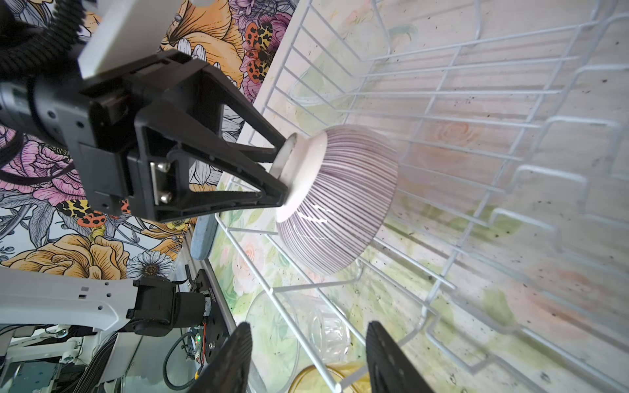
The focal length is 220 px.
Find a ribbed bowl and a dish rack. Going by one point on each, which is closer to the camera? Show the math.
Ribbed bowl: pixel (328, 231), depth ≈ 12.8 cm
Dish rack: pixel (475, 94), depth ≈ 22.1 cm
Comparison: 12.8 < 22.1
Answer: ribbed bowl
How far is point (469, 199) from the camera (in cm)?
20.0
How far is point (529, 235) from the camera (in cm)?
16.8
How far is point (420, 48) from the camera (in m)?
0.28
